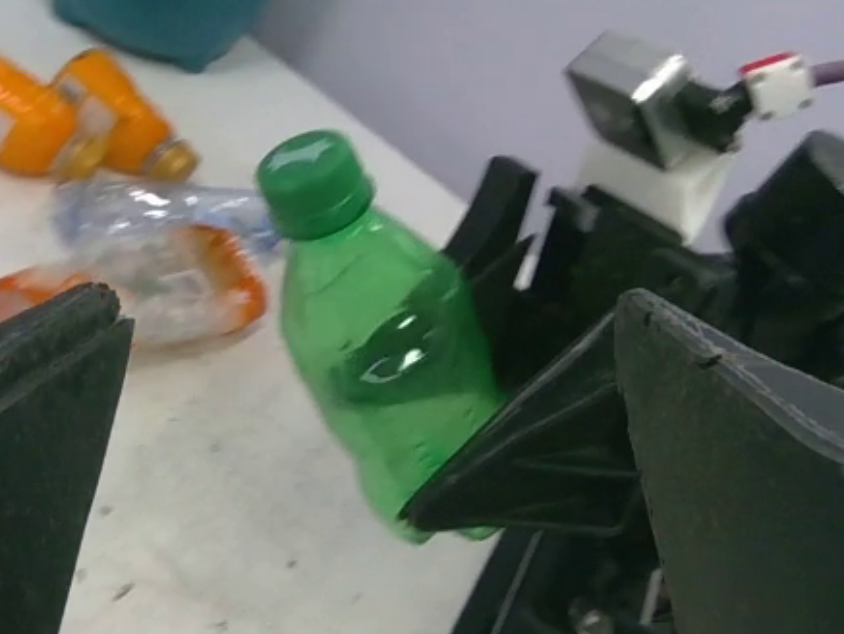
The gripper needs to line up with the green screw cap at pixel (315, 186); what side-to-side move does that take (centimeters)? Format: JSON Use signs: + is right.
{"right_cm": -1.7}
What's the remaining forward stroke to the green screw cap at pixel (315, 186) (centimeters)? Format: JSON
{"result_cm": 7.0}
